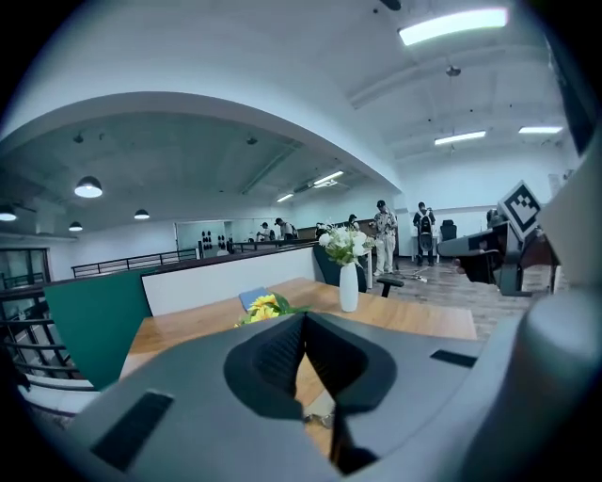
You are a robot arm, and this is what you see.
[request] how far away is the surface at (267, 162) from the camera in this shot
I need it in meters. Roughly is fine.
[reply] It's roughly 4.07 meters from the lens.
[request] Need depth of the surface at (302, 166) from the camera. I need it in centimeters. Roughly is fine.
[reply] The surface at (302, 166) sits about 439 centimeters away.
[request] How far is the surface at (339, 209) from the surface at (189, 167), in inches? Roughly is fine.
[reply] About 213 inches.
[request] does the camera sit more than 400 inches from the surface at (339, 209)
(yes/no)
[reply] no
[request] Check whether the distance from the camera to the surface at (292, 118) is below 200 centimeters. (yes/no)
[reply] yes
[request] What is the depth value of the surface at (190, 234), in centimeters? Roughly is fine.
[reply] Somewhere near 441 centimeters.
